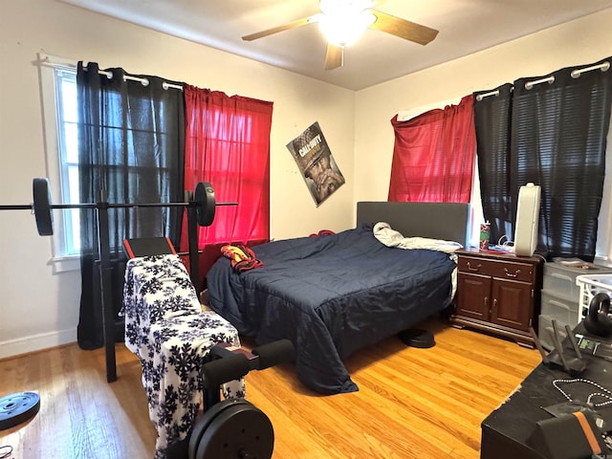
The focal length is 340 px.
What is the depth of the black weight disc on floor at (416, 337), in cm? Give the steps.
Endpoints: (397, 335), (435, 341)
True size ~ 31.7 cm
Size in the image = sqrt((435 - 397)**2 + (341 - 335)**2) = 38 px
Depth = focal length * true size / size in the image = 340 * 31.7 / 38 = 283.6 cm
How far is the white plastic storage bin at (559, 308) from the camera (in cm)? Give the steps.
Endpoints: (541, 303), (578, 316)
True size ~ 30.1 cm
Size in the image = sqrt((578 - 541)**2 + (316 - 303)**2) = 39 px
Depth = focal length * true size / size in the image = 340 * 30.1 / 39 = 262.4 cm
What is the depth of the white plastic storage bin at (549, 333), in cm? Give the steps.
Endpoints: (550, 315), (550, 350)
True size ~ 27.5 cm
Size in the image = 350 - 315 = 35 px
Depth = focal length * true size / size in the image = 340 * 27.5 / 35 = 267.1 cm
